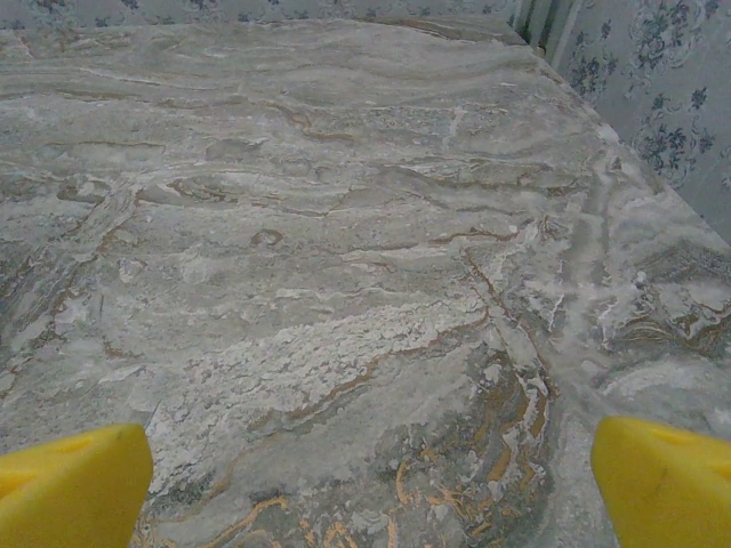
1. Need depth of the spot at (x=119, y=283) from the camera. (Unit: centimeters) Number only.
19.4
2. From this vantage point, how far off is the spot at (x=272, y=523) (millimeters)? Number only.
138
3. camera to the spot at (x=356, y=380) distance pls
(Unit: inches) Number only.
6.7
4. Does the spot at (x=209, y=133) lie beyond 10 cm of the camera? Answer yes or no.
Yes.
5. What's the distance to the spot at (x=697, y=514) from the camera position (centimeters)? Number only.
6.7
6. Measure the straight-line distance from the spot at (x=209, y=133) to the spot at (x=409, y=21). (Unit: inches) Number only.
9.2
